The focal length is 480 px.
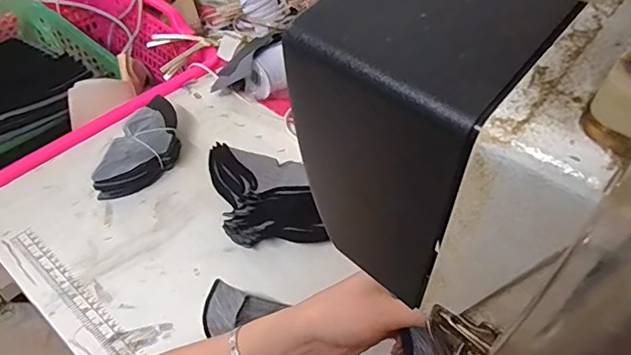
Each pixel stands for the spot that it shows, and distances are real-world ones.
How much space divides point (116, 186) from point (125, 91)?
238 millimetres

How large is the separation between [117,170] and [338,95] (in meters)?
0.500

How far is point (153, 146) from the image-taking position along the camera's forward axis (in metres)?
0.660

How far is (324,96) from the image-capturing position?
19.4 cm

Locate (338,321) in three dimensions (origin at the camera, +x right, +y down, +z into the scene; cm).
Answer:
(1.6, 10.4, 35.1)

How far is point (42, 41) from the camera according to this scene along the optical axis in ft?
2.888

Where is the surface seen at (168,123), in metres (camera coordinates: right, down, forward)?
(-0.207, -0.077, 0.685)

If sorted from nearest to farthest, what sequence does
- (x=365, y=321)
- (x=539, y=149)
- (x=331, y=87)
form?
1. (x=539, y=149)
2. (x=331, y=87)
3. (x=365, y=321)

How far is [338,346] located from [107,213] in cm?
40.4

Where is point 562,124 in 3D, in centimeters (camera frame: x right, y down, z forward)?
(6.2, -1.3, 12.1)

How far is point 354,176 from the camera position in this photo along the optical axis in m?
0.222

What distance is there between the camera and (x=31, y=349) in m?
1.287

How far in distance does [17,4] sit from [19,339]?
90.2cm

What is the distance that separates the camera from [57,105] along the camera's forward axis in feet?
2.420

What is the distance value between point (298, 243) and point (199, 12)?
63.3cm

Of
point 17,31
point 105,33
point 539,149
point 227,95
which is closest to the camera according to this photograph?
point 539,149

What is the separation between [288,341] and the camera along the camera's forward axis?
362 millimetres

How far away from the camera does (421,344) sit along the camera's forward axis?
0.330 meters

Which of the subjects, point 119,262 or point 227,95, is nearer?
point 119,262

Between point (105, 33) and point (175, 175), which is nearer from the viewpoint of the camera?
point (175, 175)

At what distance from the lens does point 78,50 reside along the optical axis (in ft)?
2.880

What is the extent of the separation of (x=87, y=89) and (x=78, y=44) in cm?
17.4

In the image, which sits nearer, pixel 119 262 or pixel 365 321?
pixel 365 321
